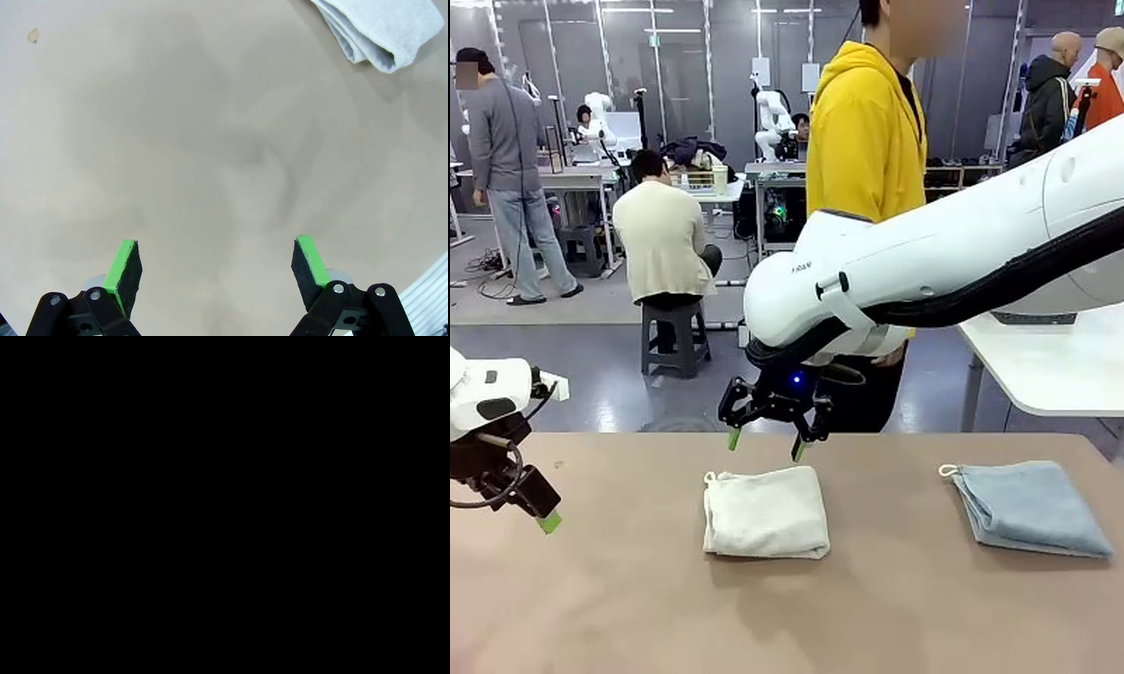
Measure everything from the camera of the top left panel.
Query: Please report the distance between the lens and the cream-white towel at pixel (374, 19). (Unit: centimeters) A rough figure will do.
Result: 24 cm
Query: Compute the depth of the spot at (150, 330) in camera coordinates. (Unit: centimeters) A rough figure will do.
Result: 26 cm
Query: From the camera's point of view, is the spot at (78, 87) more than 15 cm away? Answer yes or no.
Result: Yes
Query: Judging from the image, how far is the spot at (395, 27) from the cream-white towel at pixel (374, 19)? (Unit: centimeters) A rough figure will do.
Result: 3 cm
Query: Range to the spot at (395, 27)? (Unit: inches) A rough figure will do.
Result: 9 in
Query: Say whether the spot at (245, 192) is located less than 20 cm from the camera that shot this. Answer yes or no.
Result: No
